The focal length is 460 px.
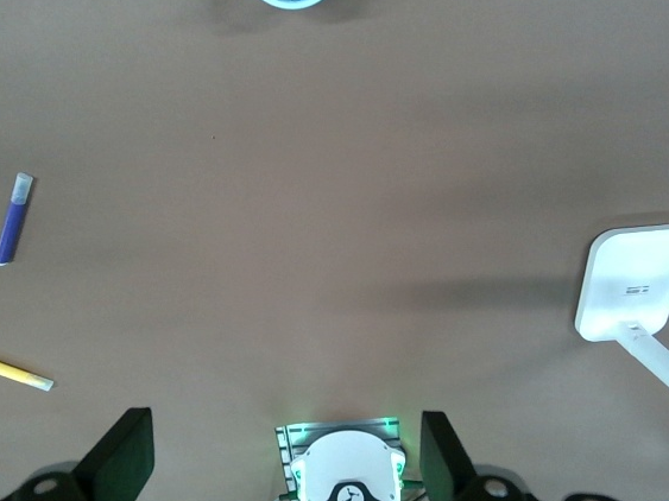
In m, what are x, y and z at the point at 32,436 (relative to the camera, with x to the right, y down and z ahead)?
(-0.487, 0.300, 0.719)

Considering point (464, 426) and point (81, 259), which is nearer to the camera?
point (81, 259)

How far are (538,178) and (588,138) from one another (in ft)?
0.224

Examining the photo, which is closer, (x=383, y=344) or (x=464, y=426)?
(x=383, y=344)

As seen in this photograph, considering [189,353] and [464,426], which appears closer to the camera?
[189,353]

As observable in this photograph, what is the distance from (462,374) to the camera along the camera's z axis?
0.693 meters

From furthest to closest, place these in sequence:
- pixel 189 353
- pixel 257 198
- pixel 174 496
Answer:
pixel 174 496, pixel 189 353, pixel 257 198

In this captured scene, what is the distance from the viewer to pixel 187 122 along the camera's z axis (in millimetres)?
507

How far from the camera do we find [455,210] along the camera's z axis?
0.570 meters

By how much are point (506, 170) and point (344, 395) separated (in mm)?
401

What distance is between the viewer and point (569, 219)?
1.906ft

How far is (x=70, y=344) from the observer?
0.638 metres

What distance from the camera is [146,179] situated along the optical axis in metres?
0.534

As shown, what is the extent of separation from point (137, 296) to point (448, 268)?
415 millimetres

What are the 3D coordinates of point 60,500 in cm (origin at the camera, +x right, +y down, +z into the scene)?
(-6.1, 5.6, 9.9)

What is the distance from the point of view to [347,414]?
722 millimetres

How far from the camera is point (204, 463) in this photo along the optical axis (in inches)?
30.02

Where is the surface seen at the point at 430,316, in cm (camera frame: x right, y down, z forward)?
(13.3, 9.2, 64.1)

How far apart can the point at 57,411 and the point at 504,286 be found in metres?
0.693

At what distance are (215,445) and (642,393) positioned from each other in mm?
685

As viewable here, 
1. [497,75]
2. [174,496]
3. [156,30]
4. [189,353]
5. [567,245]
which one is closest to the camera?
[156,30]

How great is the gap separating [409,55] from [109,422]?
68.3cm

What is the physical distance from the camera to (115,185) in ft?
1.758
